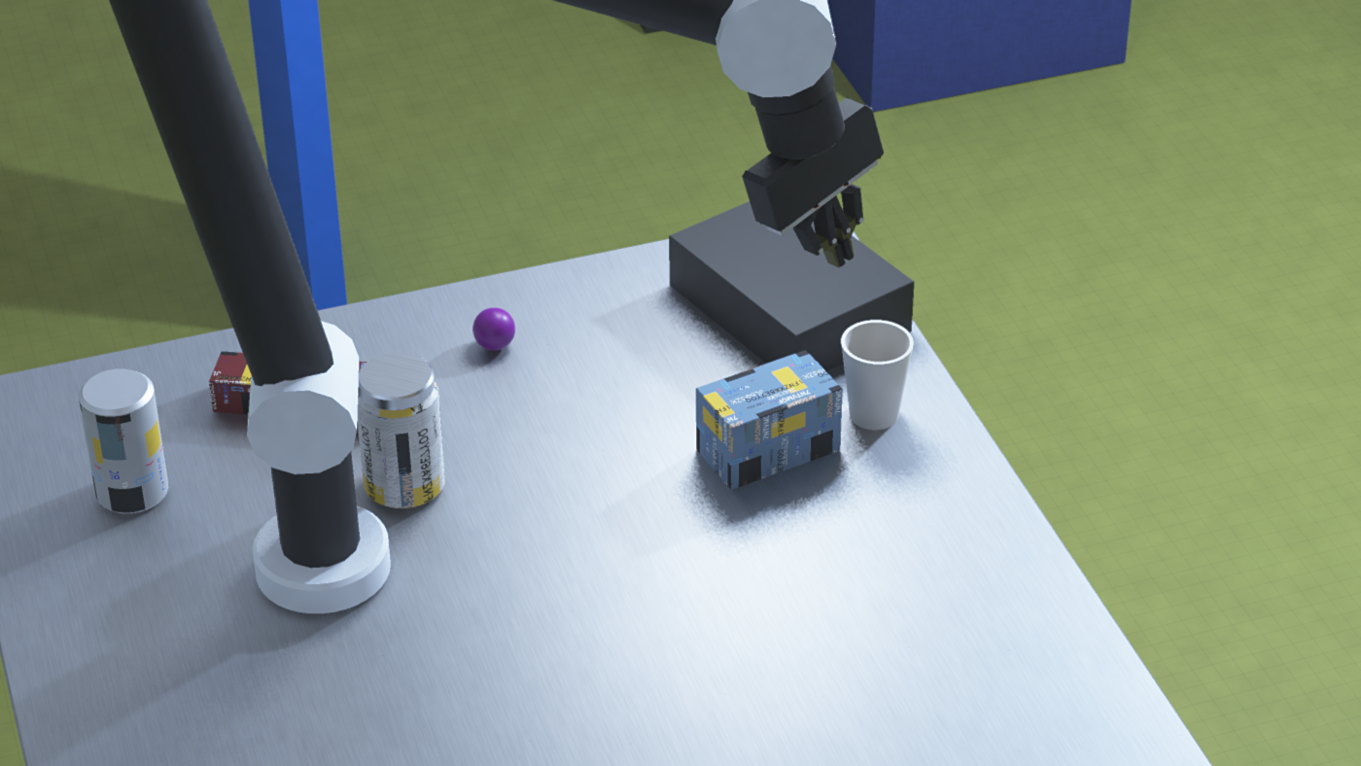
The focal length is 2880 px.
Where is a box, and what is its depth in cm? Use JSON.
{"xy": [768, 419], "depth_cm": 260.3}
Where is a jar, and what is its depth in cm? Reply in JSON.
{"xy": [400, 431], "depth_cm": 255.1}
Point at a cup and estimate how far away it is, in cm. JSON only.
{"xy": [876, 371], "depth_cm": 264.4}
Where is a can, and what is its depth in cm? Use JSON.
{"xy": [123, 440], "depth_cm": 255.4}
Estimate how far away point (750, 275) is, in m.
2.787
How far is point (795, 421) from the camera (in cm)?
262.2
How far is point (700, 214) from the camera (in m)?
4.456
